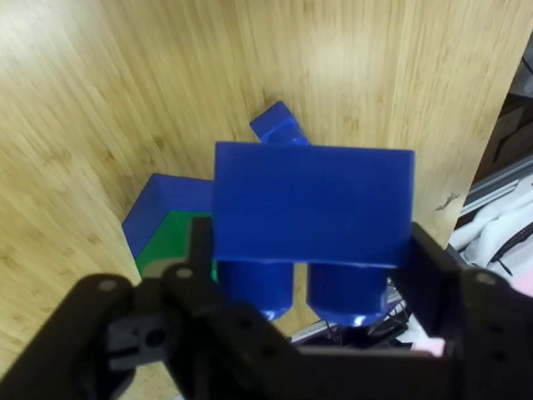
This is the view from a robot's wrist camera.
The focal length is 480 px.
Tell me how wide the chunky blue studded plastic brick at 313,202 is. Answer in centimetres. 3.6 centimetres
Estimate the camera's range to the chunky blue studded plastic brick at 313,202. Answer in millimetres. 147 millimetres
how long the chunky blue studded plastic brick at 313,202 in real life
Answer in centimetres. 6.1 centimetres
